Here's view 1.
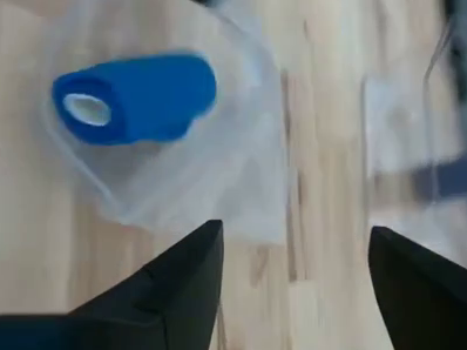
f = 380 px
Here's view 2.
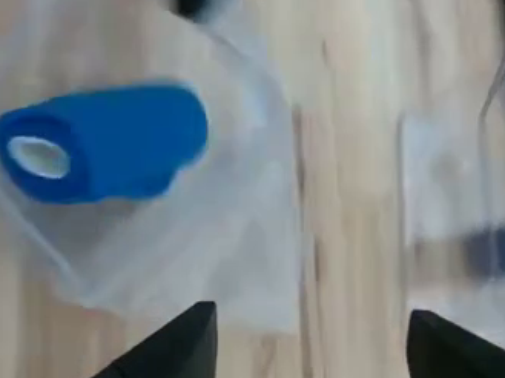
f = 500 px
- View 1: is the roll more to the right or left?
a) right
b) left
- b) left
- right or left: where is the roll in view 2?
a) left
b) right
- a) left
